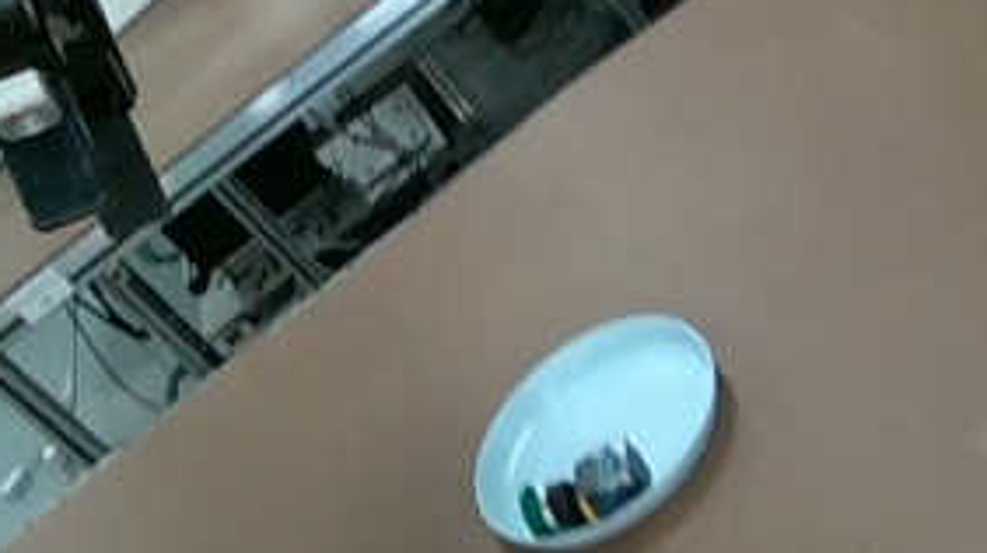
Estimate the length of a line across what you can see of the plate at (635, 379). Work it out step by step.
Physical span ≈ 18.2 cm
Edge pixels: (500, 535), (698, 337)
Span in the image = √((698 − 500)² + (535 − 337)²) = 280 px
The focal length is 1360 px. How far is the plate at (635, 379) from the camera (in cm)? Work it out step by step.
Distance = focal length × physical span / span in the image = 1360 × 18.2 / 280 = 88.4 cm
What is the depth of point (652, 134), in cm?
117.2
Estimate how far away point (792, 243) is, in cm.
94.7
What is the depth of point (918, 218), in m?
0.890
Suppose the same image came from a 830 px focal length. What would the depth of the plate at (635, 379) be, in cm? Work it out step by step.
Distance = focal length × physical span / span in the image = 830 × 18.2 / 280 = 54.0 cm
